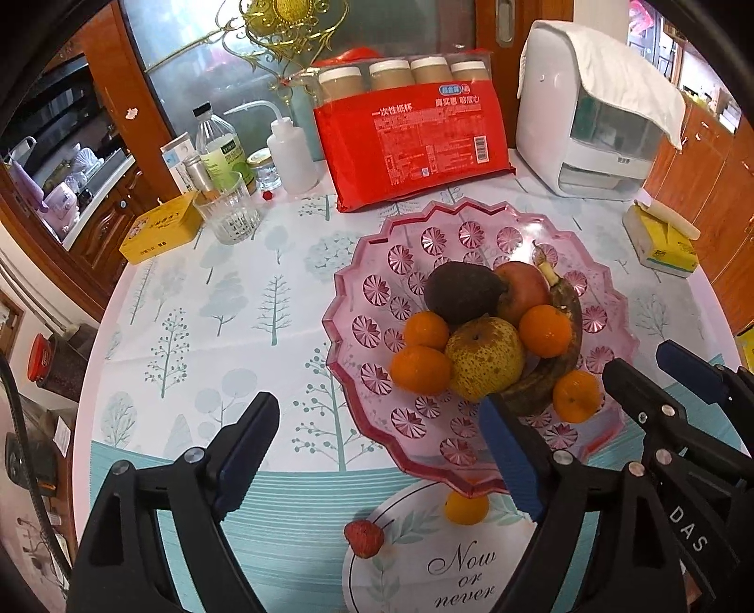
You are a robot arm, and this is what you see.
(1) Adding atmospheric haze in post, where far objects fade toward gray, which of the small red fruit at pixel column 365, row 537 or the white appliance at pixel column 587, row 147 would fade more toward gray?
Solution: the white appliance
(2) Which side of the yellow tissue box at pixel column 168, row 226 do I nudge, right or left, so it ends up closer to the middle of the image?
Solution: left
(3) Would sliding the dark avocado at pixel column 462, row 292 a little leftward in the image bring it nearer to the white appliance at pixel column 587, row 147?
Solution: no
